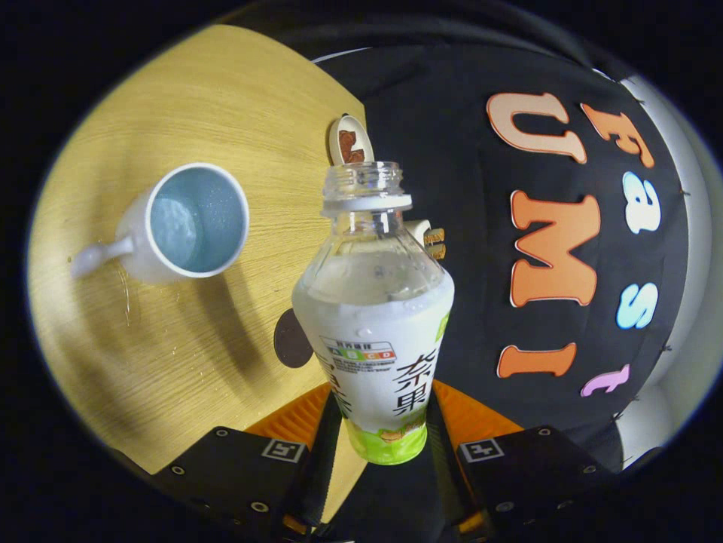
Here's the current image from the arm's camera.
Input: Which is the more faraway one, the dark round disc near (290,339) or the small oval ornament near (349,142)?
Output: The small oval ornament.
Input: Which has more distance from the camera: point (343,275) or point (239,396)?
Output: Point (239,396).
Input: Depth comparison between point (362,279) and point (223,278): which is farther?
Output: Point (223,278).
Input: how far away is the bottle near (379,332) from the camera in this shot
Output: Approximately 71 millimetres.
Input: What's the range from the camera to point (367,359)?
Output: Approximately 77 millimetres.
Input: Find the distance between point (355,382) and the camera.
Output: Approximately 87 millimetres.
